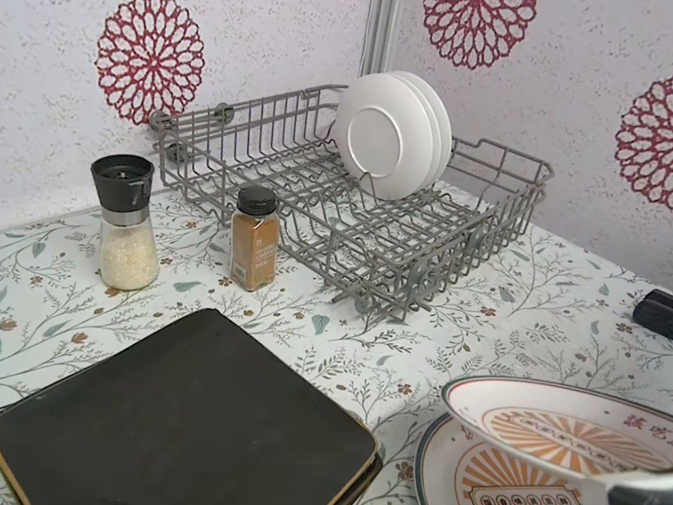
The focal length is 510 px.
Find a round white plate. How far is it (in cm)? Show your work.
Pixel: (383, 128)
Edges: (360, 79), (410, 193)
Apparent size = √((410 − 360)² + (193 − 79)²) = 124 px
True size ≈ 17.7 cm
Depth = focal length × true size ÷ apparent size = 510 × 17.7 ÷ 124 = 72.8 cm
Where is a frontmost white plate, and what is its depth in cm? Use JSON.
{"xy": [485, 495], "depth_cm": 40.2}
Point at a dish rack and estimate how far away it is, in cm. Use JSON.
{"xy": [389, 250], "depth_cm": 69.9}
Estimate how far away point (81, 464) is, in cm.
33.8
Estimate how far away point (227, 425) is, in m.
0.377
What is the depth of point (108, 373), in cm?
40.2
